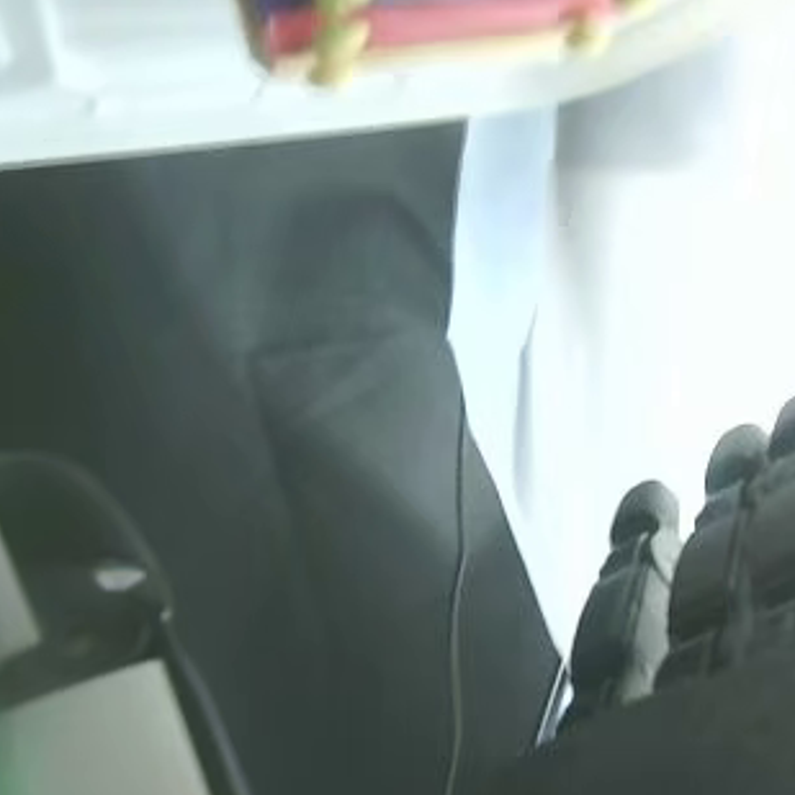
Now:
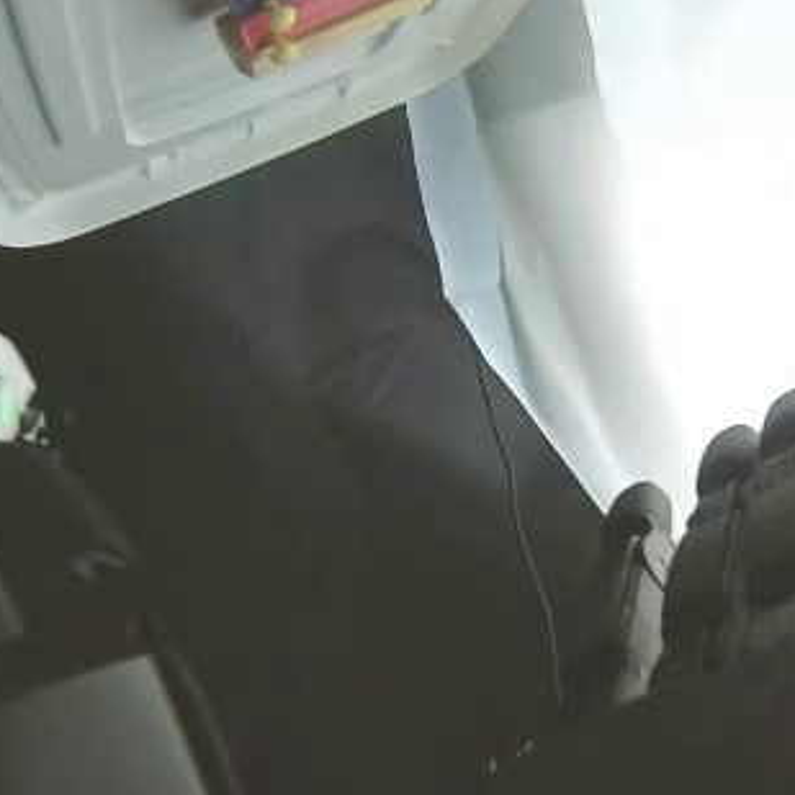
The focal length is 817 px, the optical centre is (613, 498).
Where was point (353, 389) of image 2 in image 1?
[306, 381]
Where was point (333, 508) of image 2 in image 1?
[241, 507]
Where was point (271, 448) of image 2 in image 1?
[188, 421]
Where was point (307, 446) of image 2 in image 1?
[232, 430]
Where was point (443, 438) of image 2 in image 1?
[393, 469]
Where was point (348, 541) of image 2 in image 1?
[247, 549]
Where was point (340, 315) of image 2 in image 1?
[318, 293]
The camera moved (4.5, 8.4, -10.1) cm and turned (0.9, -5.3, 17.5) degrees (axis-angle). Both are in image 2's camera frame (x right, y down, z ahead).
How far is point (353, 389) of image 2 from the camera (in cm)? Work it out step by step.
Match in image 1: (306, 381)
Lens distortion: small
Without the rotation = (306, 381) rotated by (-0.9, 5.3, -17.5) degrees = (371, 481)
Parallax in y = 481 − 389 = 92 px
Pixels from centre = 481 − 498 = -17 px
Depth = (focal length × move down − pixels from centre × move ahead) ÷ parallax = (817 × 8.4 − (-17) × (-10.1)) ÷ 92 = (6862.8 − 171.7) ÷ 92 = 6691.1 ÷ 92 = 72.7 cm
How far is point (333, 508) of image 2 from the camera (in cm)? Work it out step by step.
Match in image 1: (241, 507)
Lens distortion: small
Without the rotation = (241, 507) rotated by (-0.9, 5.3, -17.5) degrees = (348, 616)
Parallax in y = 616 − 508 = 108 px
Pixels from centre = 616 − 498 = 118 px
Depth = (focal length × move down − pixels from centre × move ahead) ÷ parallax = (817 × 8.4 − 118 × (-10.1)) ÷ 108 = (6862.8 − (-1191.8)) ÷ 108 = 8054.6 ÷ 108 = 74.6 cm
